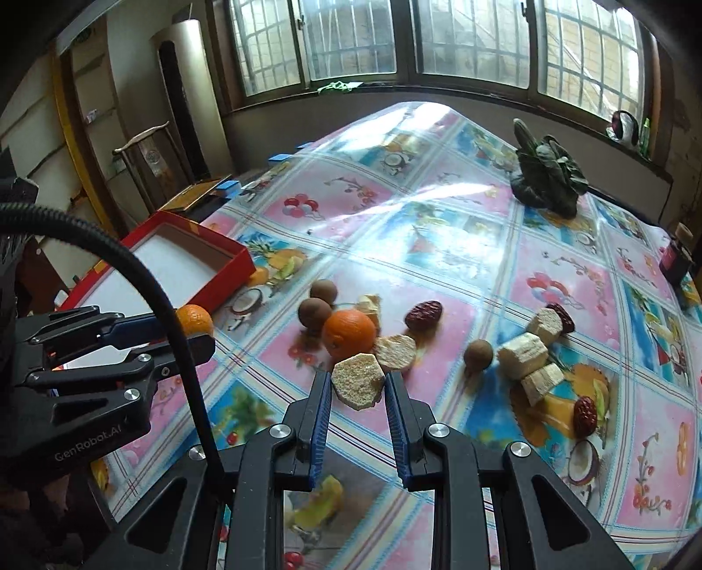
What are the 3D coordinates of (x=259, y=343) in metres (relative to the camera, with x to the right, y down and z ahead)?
(-0.074, 0.024, 0.202)

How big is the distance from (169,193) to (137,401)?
1815 mm

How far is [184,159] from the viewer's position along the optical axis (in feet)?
4.313

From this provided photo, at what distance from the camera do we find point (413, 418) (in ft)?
0.279

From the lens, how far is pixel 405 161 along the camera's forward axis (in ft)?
1.159

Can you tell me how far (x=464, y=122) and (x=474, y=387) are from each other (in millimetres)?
515

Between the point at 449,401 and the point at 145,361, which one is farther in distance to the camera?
the point at 449,401

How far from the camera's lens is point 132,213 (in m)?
1.348

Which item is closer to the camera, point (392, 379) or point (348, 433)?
point (392, 379)

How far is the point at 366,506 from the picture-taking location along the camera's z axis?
0.121 metres

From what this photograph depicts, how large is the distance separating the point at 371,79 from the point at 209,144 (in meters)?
1.123

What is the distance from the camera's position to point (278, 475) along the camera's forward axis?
0.064m

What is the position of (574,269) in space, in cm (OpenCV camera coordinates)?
(24.0, -4.6, 21.9)

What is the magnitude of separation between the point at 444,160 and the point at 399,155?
0.246 ft

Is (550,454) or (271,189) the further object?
(271,189)

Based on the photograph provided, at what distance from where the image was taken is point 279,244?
28.9 cm

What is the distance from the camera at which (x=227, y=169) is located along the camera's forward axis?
160.4 cm

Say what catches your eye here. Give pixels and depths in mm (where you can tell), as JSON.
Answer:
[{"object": "pale hexagonal chunk", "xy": [356, 381], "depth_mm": 117}, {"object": "dark jar", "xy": [675, 258]}]
